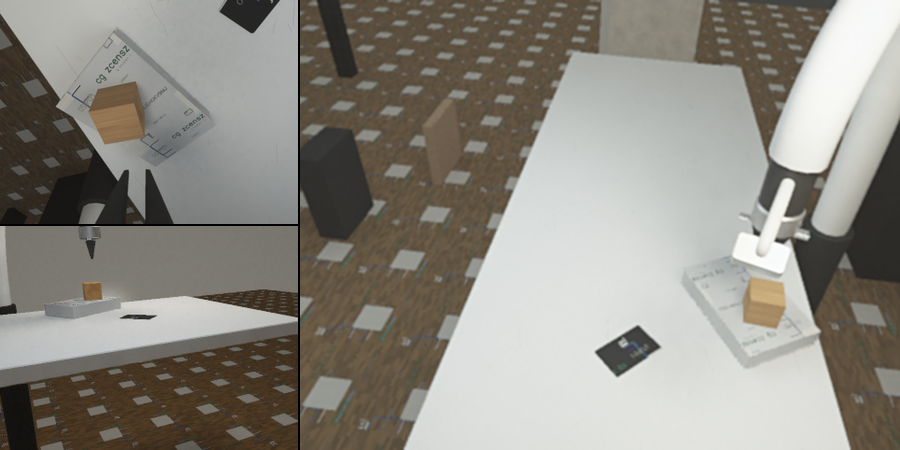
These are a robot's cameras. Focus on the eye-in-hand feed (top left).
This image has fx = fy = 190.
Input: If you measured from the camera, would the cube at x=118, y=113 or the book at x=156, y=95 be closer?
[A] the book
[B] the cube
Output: B
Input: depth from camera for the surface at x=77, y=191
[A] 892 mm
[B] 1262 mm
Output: B
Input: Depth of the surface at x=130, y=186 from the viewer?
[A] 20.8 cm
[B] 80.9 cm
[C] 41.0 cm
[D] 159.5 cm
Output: C
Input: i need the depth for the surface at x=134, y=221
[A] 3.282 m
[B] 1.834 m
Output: B
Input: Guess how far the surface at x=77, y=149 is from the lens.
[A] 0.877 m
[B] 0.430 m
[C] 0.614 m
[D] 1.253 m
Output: D
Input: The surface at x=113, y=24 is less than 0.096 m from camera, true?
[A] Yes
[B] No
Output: B
